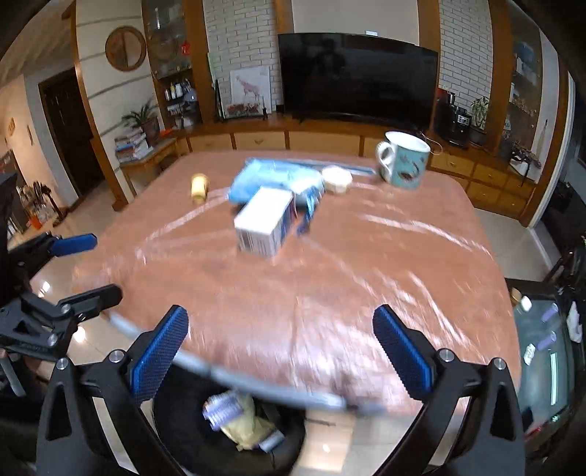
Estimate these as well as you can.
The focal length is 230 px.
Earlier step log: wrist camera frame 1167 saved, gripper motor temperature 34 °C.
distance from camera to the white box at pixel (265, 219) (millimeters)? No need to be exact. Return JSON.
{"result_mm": 256}
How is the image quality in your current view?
The room is brightly lit with glare on the tabletop, and the picture is a little soft.
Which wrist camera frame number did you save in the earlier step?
The saved wrist camera frame was number 1167.
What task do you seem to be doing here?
Clearing items off a table
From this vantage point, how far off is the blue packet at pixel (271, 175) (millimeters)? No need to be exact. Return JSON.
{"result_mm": 305}
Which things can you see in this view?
There is a brown table with a mug, a blue packet, a white box and a small yellow item on it, plus a black bin, a television, wooden cabinets and black gripper parts.
